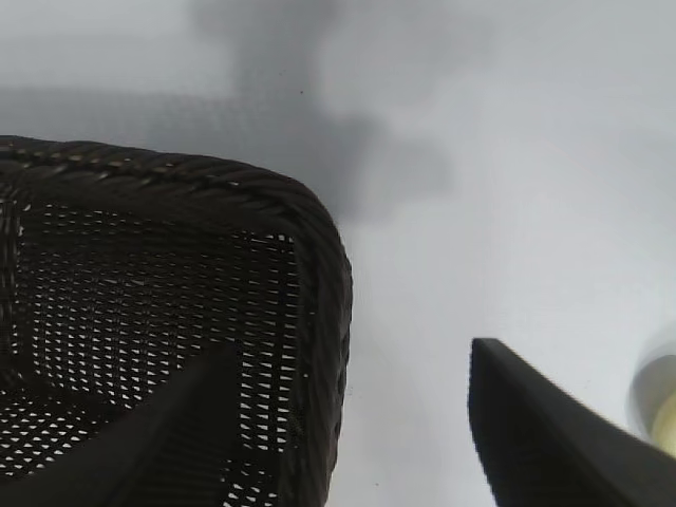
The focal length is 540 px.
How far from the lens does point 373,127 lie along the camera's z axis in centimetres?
31.1

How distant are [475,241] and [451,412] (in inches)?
3.73

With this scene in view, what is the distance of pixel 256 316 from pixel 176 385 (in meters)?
0.205

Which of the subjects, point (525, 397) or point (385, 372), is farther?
point (385, 372)

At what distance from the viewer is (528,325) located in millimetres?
289

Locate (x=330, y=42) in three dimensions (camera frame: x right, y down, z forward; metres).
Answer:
(-0.007, -0.117, 0.319)

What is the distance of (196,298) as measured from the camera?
31.1 cm

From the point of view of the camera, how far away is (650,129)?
0.275 meters

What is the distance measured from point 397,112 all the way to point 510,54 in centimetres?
6.6

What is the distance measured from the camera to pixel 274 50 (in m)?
0.328

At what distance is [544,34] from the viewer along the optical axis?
0.947 ft

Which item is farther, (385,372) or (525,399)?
(385,372)

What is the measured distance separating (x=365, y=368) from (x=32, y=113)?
0.937 ft

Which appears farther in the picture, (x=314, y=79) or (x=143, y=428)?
(x=314, y=79)

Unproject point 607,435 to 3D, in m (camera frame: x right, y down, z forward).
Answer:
(0.039, 0.028, 0.080)

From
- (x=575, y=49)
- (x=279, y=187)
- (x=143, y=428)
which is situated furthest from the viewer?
(x=575, y=49)

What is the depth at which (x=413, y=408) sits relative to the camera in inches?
11.91

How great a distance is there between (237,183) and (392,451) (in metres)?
0.177

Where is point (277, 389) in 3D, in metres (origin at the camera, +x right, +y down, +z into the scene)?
(-0.035, 0.081, 0.296)

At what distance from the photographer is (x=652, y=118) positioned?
27.5cm

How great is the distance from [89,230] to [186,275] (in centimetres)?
7.0

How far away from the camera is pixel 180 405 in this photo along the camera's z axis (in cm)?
9.0

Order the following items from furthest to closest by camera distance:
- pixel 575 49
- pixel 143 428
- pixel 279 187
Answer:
pixel 575 49 > pixel 279 187 > pixel 143 428
